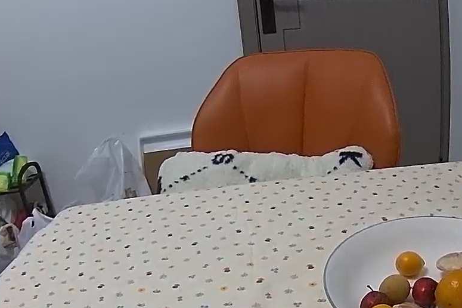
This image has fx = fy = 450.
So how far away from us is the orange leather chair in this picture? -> The camera is 981 mm from the orange leather chair.
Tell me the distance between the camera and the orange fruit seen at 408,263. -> It's 404 mm away.
